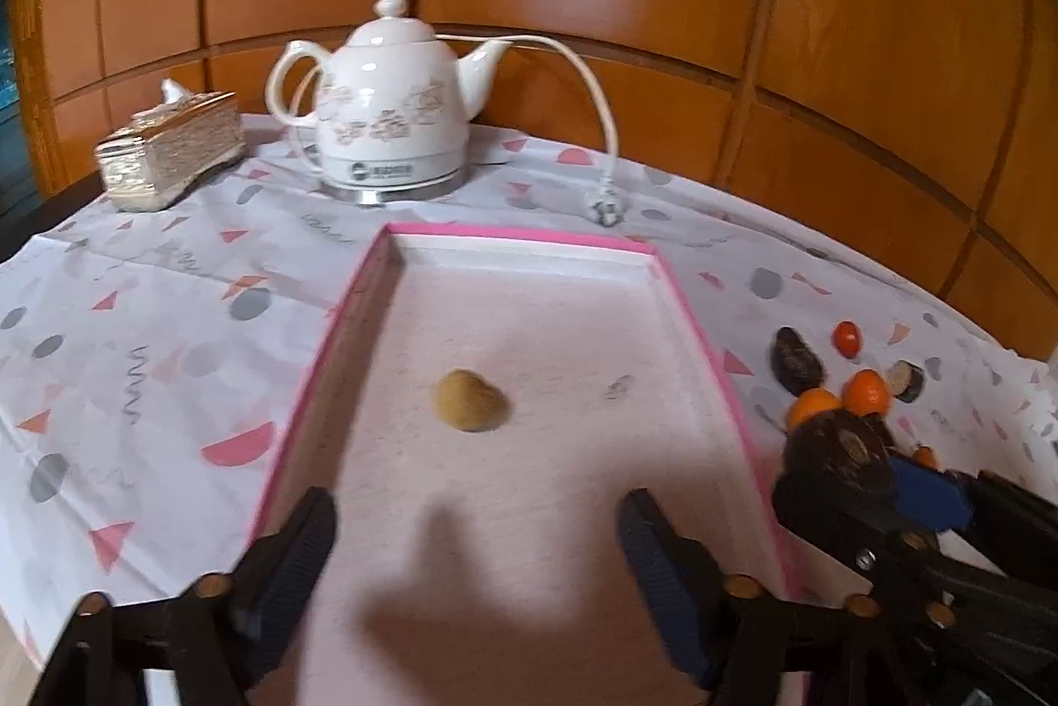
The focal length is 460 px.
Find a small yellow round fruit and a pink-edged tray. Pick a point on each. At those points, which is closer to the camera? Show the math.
Small yellow round fruit: pixel (466, 402), depth ≈ 19.0 cm
Pink-edged tray: pixel (474, 656), depth ≈ 13.2 cm
Depths: 13.2 < 19.0
Closer: pink-edged tray
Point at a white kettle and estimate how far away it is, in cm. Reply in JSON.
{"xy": [397, 101], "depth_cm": 33.1}
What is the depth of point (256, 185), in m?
0.415
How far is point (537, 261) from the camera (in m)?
0.301
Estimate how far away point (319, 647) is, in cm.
12.9
